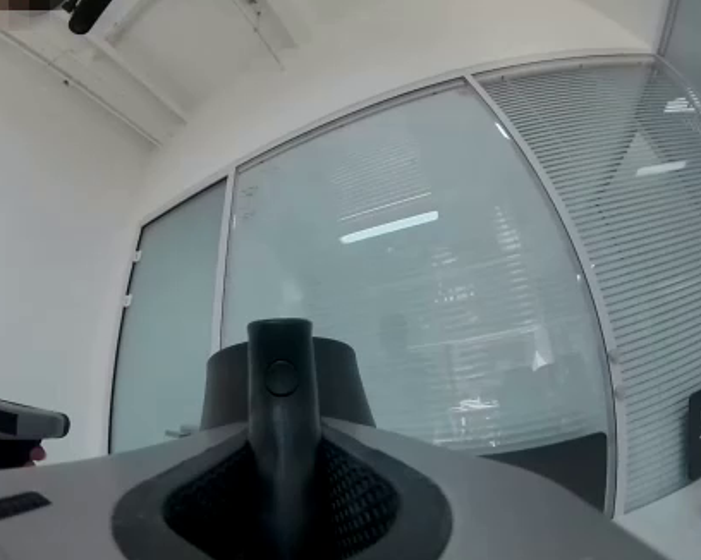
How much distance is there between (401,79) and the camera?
1.148 meters

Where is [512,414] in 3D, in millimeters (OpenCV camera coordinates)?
(432, 336, 597)

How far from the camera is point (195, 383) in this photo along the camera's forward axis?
92.4 centimetres

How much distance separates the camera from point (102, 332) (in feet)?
3.968

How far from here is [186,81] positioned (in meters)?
1.749

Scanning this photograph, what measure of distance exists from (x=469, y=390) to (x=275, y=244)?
849mm

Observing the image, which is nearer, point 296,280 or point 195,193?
point 296,280

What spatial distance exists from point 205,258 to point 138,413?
917 millimetres

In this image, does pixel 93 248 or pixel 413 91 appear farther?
pixel 93 248

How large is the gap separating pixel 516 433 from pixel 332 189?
1013 mm

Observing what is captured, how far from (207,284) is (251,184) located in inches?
22.08

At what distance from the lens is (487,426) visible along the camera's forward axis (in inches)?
23.81

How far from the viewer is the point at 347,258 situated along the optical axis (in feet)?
2.956

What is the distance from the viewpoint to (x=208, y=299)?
1.058 m

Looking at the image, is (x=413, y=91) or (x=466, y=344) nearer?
(x=466, y=344)

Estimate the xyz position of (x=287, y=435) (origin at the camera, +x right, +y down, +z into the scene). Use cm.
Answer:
(-1.9, 5.2, 7.7)

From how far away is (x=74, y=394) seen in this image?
3.041ft

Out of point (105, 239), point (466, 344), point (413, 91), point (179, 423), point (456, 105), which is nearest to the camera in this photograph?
point (466, 344)

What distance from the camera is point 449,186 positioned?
0.877m

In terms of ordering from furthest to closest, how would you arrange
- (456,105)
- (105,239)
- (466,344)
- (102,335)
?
(105,239) > (102,335) > (456,105) > (466,344)

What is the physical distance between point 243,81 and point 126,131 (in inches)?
47.87

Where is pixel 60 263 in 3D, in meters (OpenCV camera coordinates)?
(-1.821, -0.133, 1.028)

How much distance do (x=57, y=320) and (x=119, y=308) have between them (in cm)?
41.7
